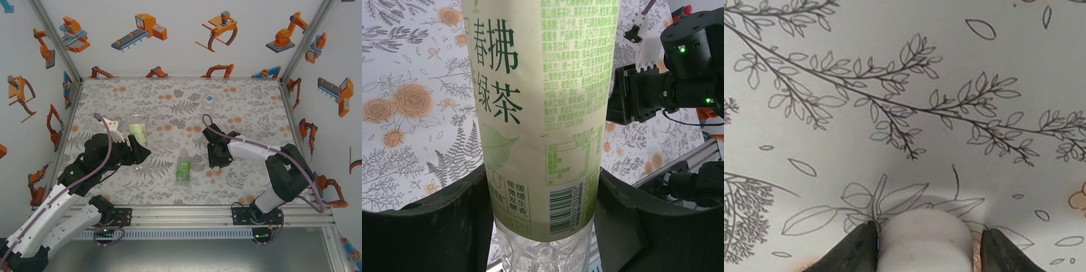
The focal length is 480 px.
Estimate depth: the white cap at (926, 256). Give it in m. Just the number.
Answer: 0.137
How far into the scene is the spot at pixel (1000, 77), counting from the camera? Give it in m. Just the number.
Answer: 0.120
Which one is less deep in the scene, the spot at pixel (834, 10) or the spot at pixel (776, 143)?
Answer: spot at pixel (834, 10)
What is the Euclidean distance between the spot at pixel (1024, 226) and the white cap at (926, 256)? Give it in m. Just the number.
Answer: 0.033
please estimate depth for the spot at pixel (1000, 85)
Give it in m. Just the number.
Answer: 0.122
